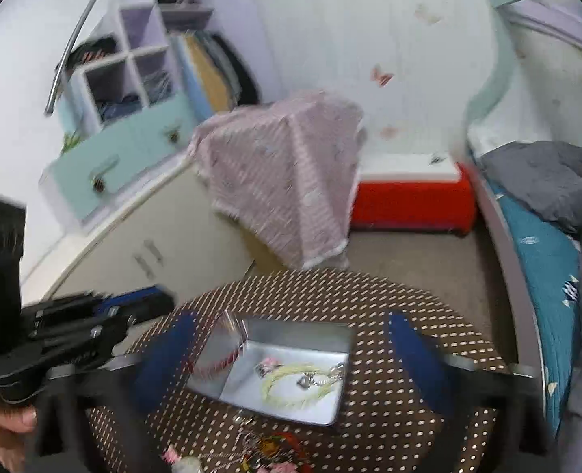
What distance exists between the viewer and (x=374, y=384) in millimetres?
212

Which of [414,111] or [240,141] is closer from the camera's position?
[240,141]

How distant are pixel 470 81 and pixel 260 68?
1.22 meters

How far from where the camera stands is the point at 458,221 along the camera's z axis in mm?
1153

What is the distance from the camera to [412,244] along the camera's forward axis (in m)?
1.29

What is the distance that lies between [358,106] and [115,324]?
1.44 metres

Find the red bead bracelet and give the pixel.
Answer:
(219, 363)

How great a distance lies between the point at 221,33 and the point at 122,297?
5.354 feet

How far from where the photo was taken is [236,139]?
91.4 cm

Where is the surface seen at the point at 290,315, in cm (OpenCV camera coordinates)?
(-0.1, 10.1, 31.3)

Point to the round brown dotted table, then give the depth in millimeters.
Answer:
(393, 298), 288 millimeters

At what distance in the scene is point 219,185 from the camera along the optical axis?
1.06 m

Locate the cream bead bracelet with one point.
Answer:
[292,388]

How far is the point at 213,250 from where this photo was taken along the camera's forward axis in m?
1.12

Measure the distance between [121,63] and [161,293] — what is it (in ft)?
3.65

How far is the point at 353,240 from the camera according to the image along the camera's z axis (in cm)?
144.3

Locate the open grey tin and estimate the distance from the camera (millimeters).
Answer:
[247,380], 246 millimeters

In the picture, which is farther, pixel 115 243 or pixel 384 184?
pixel 384 184

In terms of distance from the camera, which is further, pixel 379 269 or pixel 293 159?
pixel 379 269

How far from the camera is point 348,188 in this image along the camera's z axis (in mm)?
1227

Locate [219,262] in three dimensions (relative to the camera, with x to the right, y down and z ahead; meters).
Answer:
(-0.338, 0.124, 1.159)
